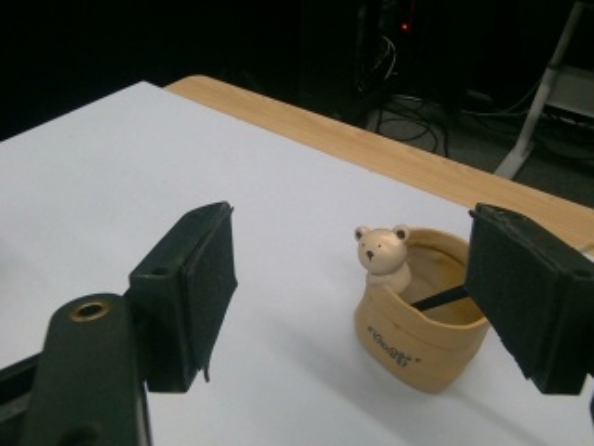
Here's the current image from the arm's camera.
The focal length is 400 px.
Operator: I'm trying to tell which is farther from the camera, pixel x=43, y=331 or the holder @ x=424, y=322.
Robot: Pixel x=43, y=331 lies farther out.
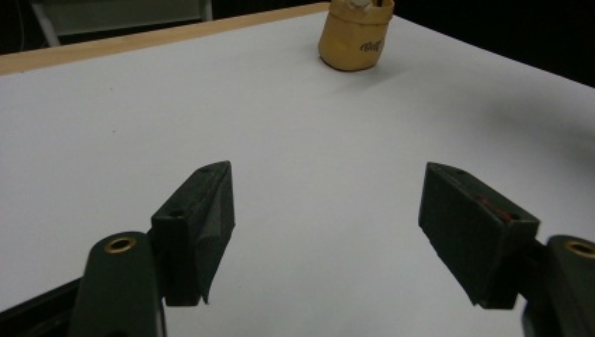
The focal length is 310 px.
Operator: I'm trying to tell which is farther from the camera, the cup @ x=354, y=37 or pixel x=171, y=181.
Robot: The cup @ x=354, y=37 lies farther out.
